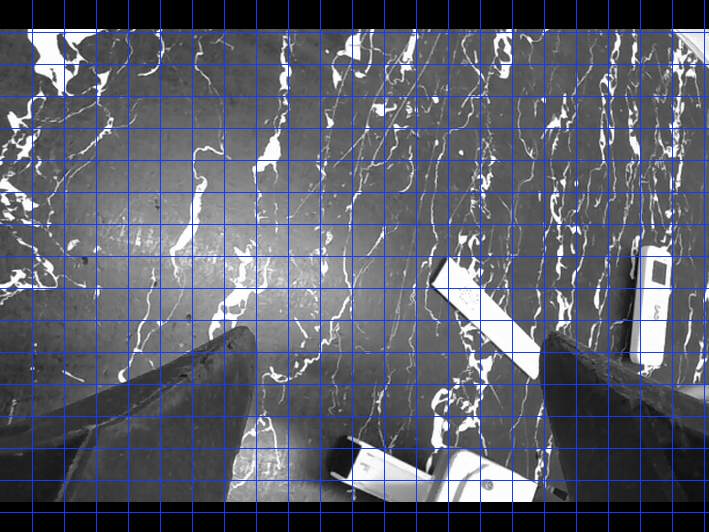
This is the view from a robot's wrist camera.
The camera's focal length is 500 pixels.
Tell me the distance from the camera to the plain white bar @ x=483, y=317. 43.9 cm.
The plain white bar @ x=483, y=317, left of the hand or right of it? Right.
